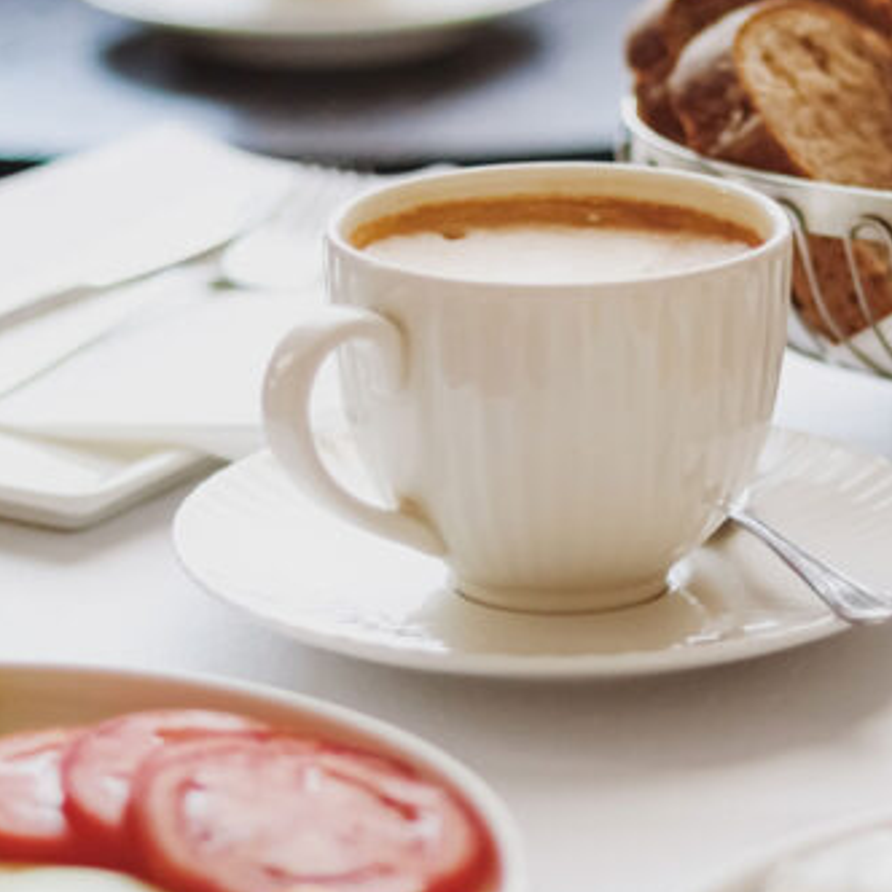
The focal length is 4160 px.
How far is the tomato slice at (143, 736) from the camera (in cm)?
71.6
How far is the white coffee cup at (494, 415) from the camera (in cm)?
78.7
